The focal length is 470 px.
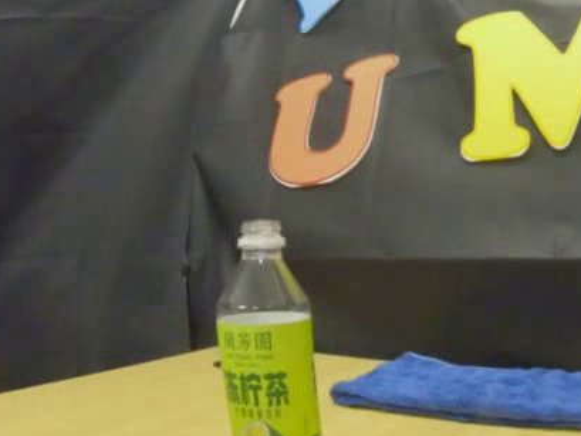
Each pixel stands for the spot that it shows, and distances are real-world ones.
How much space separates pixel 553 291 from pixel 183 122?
102.9 cm

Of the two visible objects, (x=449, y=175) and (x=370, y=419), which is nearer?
(x=370, y=419)

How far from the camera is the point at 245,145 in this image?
108.0 centimetres

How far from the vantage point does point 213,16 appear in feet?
4.25

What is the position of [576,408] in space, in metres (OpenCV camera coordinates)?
(0.261, 0.202, 0.326)

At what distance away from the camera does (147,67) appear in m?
1.17

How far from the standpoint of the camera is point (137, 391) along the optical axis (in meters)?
0.59

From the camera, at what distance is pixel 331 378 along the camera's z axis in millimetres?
611

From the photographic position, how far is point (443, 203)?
0.67 meters

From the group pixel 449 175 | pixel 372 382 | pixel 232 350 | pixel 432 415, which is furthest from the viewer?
pixel 449 175

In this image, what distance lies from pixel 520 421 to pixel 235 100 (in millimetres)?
1064

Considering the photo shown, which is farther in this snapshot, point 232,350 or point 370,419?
point 370,419

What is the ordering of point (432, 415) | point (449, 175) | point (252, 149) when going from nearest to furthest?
point (432, 415) < point (449, 175) < point (252, 149)

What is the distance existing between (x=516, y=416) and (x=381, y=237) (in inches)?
17.15

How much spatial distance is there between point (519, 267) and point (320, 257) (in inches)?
14.90

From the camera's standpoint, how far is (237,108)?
45.05 inches

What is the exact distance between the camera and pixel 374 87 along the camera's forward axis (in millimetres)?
844

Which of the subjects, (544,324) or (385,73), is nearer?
(544,324)

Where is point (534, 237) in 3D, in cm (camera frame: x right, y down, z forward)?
(33.2, 2.3, 55.6)

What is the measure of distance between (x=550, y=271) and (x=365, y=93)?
52.9 centimetres

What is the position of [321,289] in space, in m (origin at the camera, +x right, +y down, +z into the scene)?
(0.057, 0.147, 0.826)

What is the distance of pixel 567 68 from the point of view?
563 millimetres

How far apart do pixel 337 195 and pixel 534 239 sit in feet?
1.26
